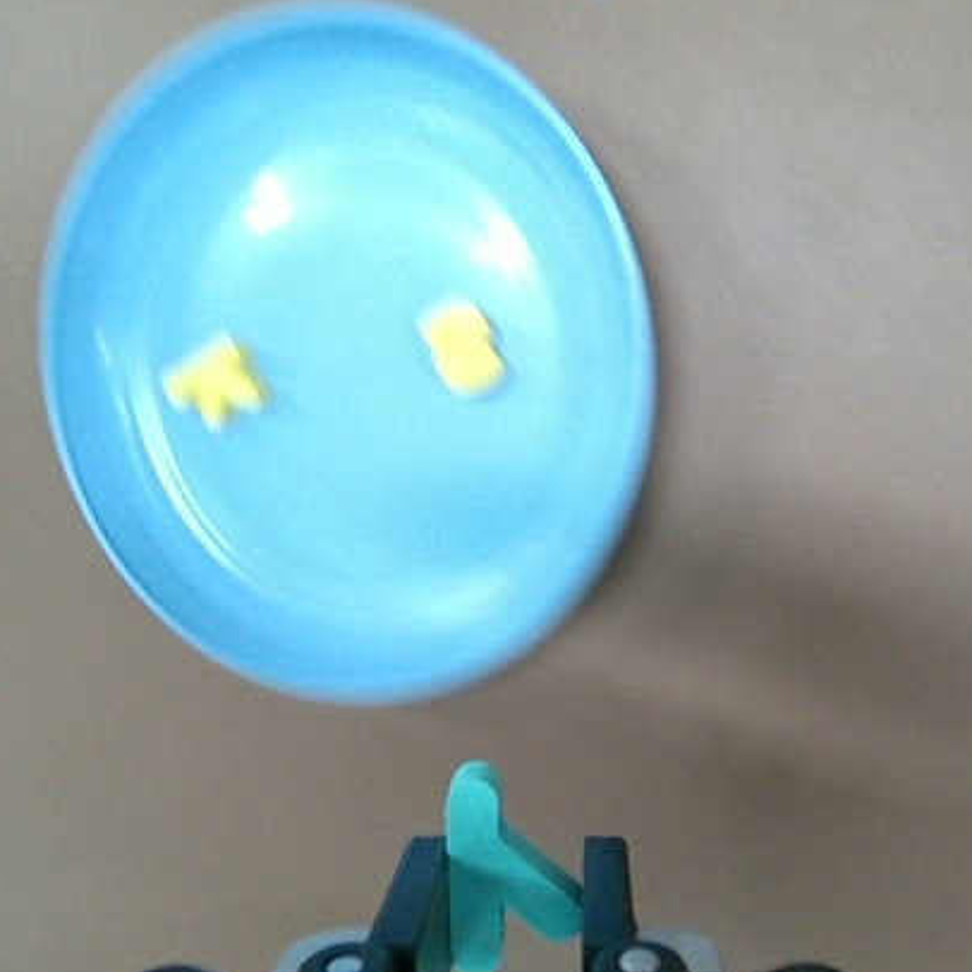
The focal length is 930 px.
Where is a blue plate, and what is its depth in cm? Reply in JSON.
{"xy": [369, 530], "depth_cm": 29.0}
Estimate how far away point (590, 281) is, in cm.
25.4
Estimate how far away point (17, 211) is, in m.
0.317
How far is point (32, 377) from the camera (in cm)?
32.6
